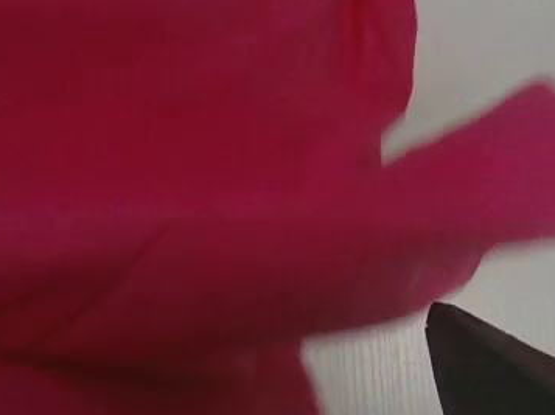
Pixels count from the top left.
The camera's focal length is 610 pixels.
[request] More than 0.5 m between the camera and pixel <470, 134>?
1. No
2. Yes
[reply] 1.
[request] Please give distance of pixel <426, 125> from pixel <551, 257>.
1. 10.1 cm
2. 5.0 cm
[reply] 1.
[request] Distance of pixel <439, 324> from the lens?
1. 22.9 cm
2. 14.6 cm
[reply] 2.
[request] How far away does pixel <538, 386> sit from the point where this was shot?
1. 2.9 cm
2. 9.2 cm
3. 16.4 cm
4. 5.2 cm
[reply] 2.
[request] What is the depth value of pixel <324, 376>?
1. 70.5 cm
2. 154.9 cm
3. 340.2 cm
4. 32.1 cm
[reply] 4.
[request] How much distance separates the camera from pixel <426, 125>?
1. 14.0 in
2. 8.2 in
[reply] 1.
